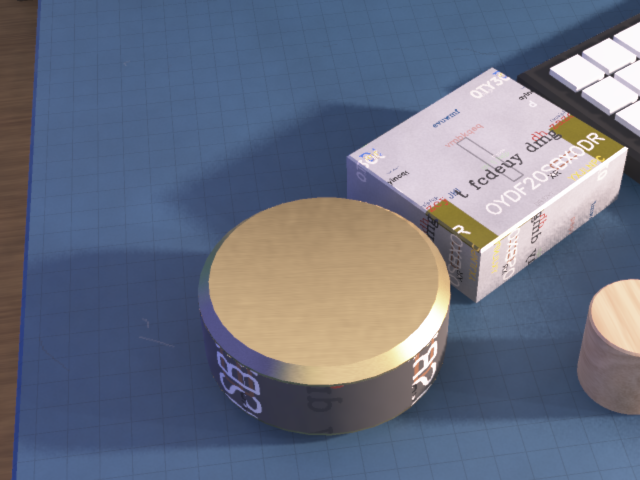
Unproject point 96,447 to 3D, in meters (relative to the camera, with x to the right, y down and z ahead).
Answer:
(-0.074, 0.069, 0.394)

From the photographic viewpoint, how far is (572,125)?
460mm

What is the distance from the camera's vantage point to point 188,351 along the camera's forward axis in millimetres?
422

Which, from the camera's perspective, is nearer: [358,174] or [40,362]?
[40,362]

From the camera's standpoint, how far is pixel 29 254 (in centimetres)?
45.8

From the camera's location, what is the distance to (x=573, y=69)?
19.76 inches

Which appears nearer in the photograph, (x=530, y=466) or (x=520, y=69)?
(x=530, y=466)

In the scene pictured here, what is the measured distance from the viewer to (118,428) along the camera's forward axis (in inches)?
15.71

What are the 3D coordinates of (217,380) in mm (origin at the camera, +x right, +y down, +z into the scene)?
(-35, 48, 403)

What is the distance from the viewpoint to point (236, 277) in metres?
0.398

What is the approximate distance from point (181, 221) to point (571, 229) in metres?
0.152

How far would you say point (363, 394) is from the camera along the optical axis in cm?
37.7

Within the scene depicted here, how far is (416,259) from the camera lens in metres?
0.402

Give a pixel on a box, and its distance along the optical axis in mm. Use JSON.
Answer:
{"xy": [489, 177], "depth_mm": 440}

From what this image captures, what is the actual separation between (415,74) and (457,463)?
206 mm

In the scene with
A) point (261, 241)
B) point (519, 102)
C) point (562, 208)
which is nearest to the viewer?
point (261, 241)

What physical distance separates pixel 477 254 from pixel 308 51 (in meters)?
0.169

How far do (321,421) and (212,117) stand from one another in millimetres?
177
